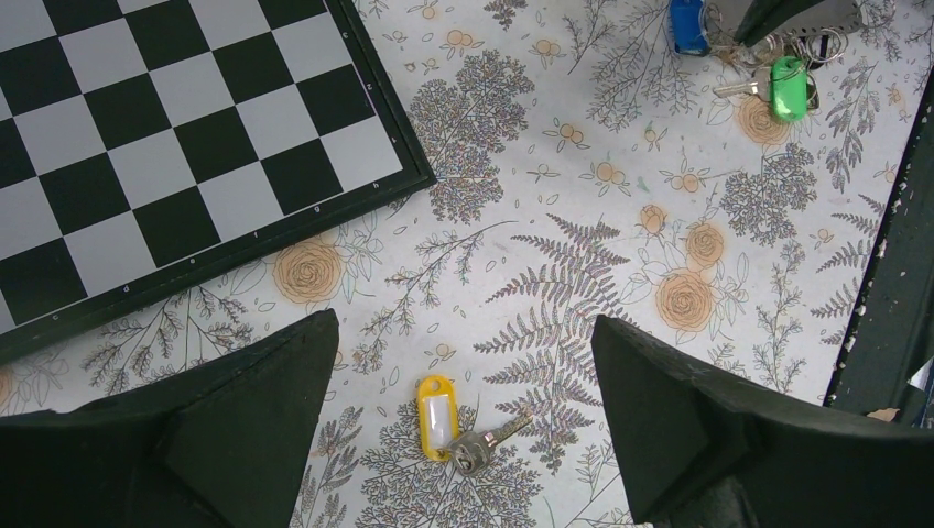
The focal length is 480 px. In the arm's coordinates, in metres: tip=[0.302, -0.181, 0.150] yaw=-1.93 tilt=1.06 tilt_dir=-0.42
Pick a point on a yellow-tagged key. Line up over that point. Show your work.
Yellow-tagged key: pixel (437, 416)
Going straight down, the gripper lands at: (440, 341)
Offset right in the image ≈ -0.002 m
Offset up in the image ≈ -0.043 m
Image right, in the arm's axes = (cos(yaw), sin(yaw)) = (cos(-1.93), sin(-1.93)) = (-0.352, -0.936)
Image up, in the arm's axes = (-sin(yaw), cos(yaw)) = (0.936, -0.352)
Move = offset right * image right + offset up * image up = -0.002 * (-0.352, -0.936) + (-0.043) * (0.936, -0.352) = (-0.040, 0.017) m
Target = tip + move = (0.302, -0.181) + (-0.040, 0.017) = (0.262, -0.164) m
Length of the move = sqrt((-0.040)^2 + 0.017^2) = 0.043 m
Already lined up (within 0.02 m)? 0.043 >= 0.02, so no
